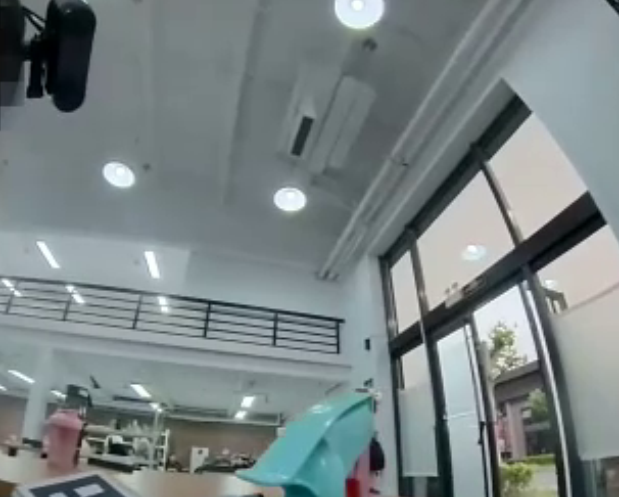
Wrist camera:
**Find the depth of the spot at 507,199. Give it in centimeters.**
306.6 centimeters

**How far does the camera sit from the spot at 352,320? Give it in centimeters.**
519.6 centimeters

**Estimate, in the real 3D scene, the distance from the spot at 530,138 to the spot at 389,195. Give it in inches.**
81.0 inches

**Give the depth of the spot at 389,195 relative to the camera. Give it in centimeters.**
461.0 centimeters

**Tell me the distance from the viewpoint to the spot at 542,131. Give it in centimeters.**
275.7 centimeters

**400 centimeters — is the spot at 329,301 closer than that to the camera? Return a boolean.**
false

